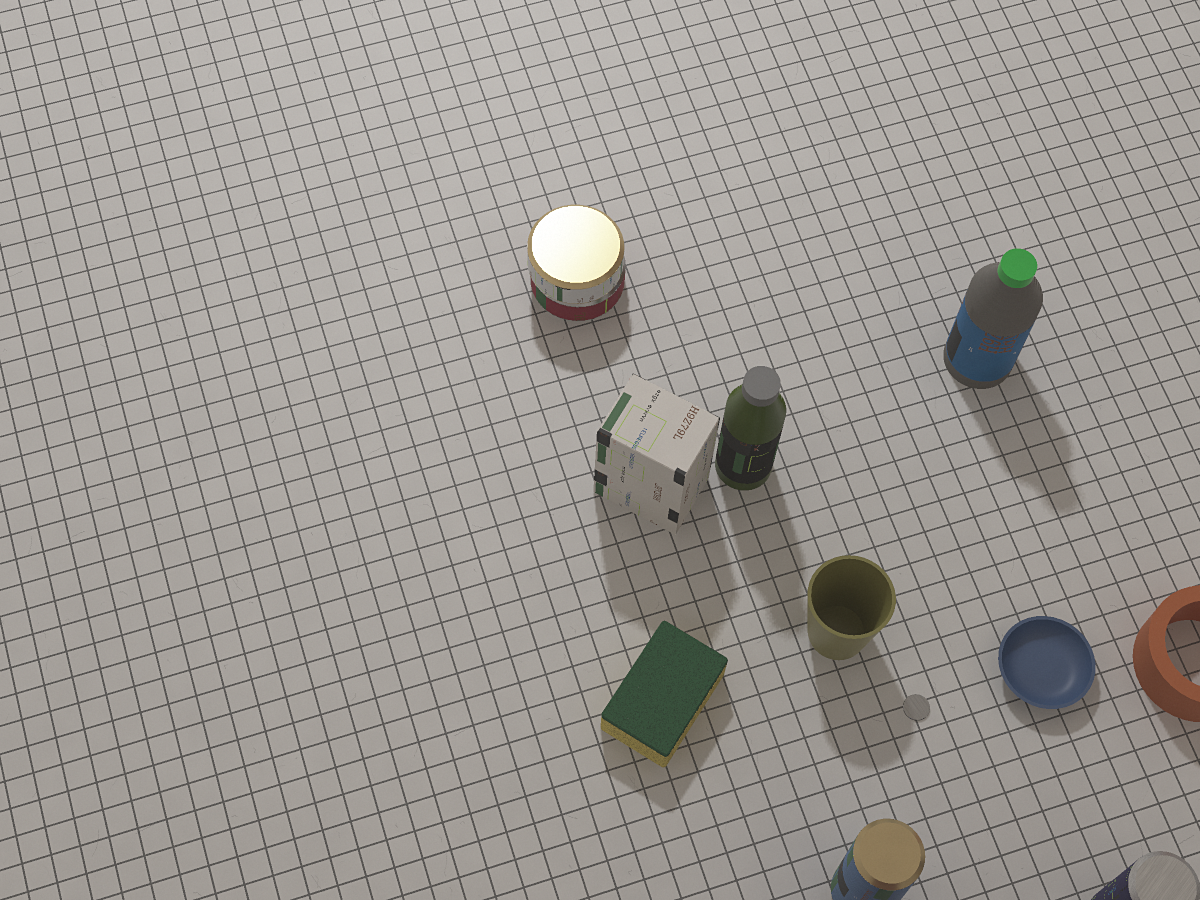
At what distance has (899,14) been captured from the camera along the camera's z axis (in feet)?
6.34

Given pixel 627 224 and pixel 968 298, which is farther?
pixel 627 224

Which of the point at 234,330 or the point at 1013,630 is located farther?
the point at 234,330

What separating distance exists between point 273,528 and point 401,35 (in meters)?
0.52

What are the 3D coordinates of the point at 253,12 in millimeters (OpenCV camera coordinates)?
(-333, -420, 1914)

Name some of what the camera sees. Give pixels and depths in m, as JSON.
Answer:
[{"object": "sponge", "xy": [663, 693], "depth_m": 1.604}, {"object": "bottle", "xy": [751, 430], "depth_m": 1.616}]

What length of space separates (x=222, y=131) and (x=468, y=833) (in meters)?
0.70

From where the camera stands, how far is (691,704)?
1601 mm

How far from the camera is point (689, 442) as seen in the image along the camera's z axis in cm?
160.1

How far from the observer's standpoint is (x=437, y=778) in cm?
161.0

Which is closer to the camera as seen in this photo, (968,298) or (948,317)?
(968,298)

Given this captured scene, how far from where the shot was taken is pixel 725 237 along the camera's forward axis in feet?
5.99

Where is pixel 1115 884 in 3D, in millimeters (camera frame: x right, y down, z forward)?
(387, 327, 1498)

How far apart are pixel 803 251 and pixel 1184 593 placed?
457 mm

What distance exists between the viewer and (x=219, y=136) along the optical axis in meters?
1.85

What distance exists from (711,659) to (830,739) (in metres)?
0.12

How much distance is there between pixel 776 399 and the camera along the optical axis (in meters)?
1.60

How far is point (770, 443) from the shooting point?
1641 millimetres
